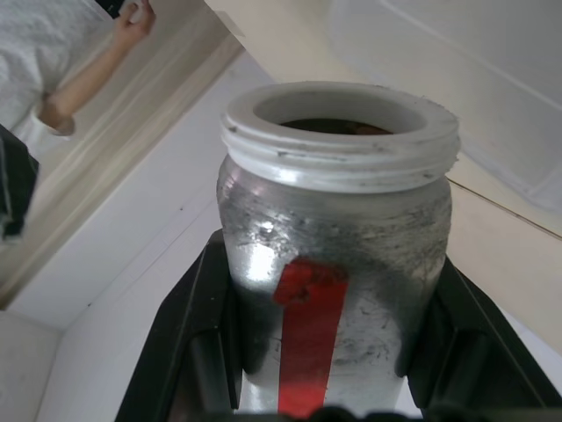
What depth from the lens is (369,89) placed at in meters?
0.068

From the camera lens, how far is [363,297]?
0.058 m

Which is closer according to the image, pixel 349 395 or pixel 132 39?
pixel 349 395

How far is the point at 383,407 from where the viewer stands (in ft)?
0.250

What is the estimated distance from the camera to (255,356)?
0.230 ft

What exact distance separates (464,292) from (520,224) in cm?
24.1

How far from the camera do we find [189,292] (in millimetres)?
67

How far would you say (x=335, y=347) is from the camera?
0.204ft

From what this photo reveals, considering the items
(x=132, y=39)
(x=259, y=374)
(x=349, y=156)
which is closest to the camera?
(x=349, y=156)

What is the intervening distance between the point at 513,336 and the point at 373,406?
0.106ft

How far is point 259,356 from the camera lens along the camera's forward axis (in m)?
0.069

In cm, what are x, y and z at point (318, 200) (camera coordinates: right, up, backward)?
(0.6, 0.2, -5.4)

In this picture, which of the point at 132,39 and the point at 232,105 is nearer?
the point at 232,105

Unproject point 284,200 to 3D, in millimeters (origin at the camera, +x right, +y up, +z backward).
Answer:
(0, 2, -55)

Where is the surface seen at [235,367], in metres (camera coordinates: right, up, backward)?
(-0.009, -0.031, -0.069)

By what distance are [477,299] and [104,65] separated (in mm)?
1024

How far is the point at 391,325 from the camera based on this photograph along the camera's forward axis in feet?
0.203

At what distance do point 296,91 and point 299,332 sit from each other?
4.6cm

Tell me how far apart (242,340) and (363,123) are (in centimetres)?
5.1

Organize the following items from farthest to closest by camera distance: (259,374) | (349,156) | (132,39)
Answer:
1. (132,39)
2. (259,374)
3. (349,156)

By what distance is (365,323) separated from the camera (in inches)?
2.36
